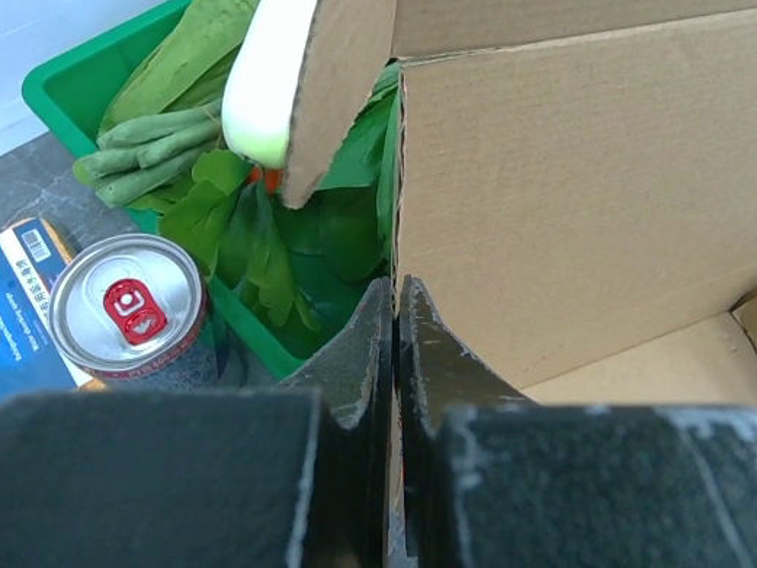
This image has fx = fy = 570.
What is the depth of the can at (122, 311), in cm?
19.4
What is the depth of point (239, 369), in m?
0.304
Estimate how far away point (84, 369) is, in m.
0.191
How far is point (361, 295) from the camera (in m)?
0.350
